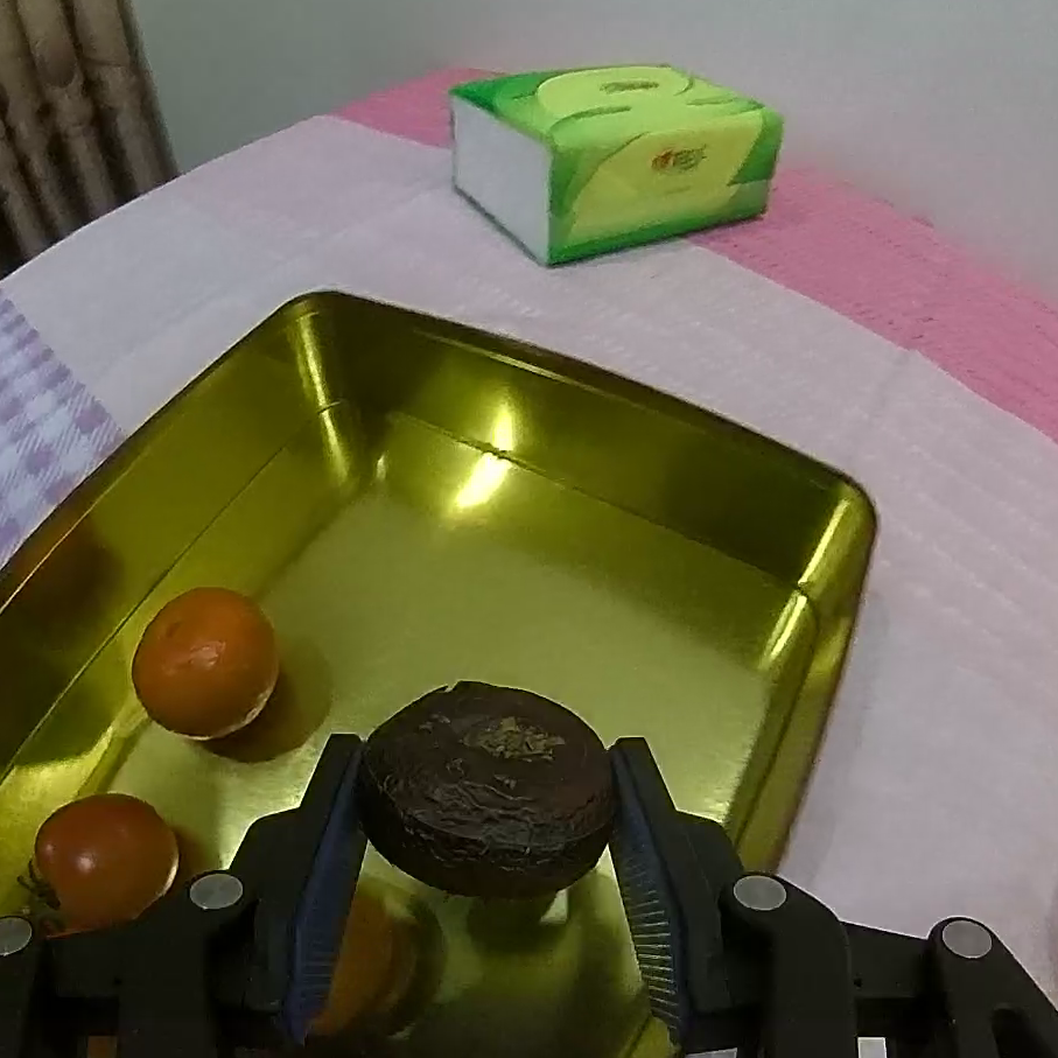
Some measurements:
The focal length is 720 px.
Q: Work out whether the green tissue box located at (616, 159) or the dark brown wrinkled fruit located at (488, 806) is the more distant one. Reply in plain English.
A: For the green tissue box located at (616, 159) versus the dark brown wrinkled fruit located at (488, 806), the deeper object is the green tissue box.
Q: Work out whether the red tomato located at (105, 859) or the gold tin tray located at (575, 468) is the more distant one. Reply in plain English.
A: For the red tomato located at (105, 859) versus the gold tin tray located at (575, 468), the deeper object is the gold tin tray.
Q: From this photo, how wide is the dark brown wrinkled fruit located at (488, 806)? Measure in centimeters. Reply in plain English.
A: The estimated width of the dark brown wrinkled fruit located at (488, 806) is 3.8 centimeters.
